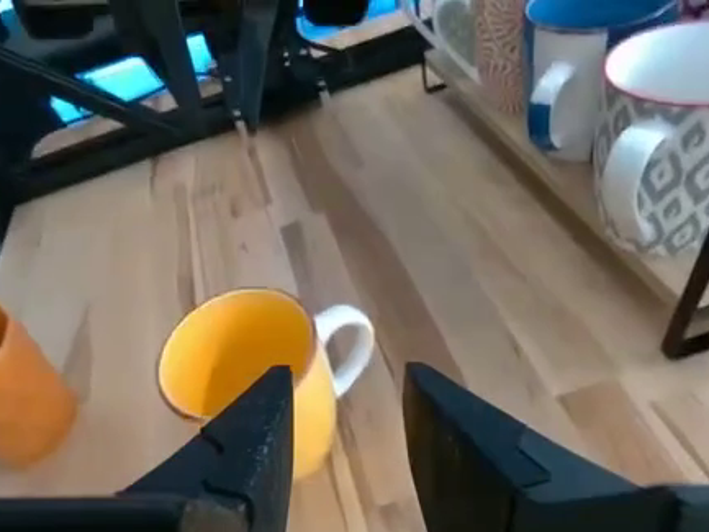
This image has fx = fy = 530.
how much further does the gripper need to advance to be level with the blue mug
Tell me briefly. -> 11.1 in ahead.
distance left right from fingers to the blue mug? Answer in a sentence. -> It comes to 6.5 in to the right.
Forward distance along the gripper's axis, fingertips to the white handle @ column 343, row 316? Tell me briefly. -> Around 7.0 in forward.
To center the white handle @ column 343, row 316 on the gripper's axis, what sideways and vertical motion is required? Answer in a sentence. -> The gripper should go 0.5 in to the right and 2.3 in down.
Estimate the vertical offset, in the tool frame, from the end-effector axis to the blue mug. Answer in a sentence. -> Moving 3.9 in up aligns it.
